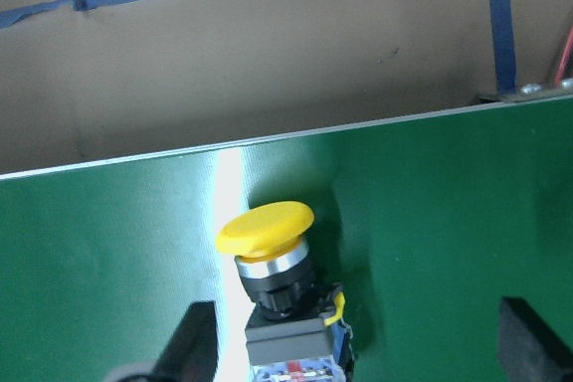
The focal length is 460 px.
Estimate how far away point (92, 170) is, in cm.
21.2
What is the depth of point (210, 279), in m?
0.209
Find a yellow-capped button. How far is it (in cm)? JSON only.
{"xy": [266, 232], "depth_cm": 17.2}
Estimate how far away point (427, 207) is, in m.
0.188
